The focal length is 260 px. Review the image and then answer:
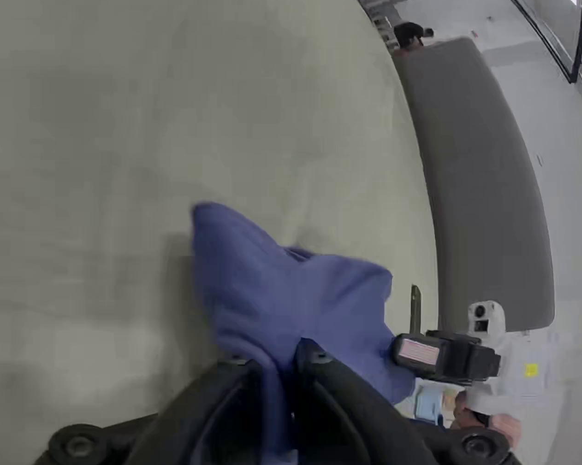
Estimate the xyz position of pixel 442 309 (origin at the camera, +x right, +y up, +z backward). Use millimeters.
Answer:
(611, -308, -921)

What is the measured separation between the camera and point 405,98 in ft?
3.824

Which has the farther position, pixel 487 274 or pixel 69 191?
pixel 487 274

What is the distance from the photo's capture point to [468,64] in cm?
96.2

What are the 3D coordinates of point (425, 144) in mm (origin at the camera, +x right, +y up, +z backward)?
(633, 403, -1081)

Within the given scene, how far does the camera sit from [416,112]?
112.8 cm

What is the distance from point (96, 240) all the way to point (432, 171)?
1223 mm

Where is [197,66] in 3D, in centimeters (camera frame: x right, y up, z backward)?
(-7.1, 12.8, -16.7)

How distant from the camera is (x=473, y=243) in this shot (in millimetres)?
896

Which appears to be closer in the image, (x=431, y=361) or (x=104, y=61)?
(x=104, y=61)

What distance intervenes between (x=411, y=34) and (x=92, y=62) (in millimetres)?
5703

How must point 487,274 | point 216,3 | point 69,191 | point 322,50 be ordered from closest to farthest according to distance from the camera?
point 69,191 < point 216,3 < point 322,50 < point 487,274

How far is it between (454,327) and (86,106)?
3.841ft

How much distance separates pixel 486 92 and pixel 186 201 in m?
1.400

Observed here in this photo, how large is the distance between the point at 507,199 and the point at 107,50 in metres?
1.226

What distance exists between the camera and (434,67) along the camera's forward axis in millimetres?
1083

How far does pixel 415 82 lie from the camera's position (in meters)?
1.146

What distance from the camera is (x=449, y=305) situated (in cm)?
90.6

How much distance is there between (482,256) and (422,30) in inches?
202.24

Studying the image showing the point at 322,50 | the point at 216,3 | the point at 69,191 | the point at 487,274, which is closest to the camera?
the point at 69,191

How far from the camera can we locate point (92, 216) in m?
0.106

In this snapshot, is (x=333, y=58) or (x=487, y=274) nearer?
(x=333, y=58)

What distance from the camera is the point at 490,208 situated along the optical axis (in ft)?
2.860
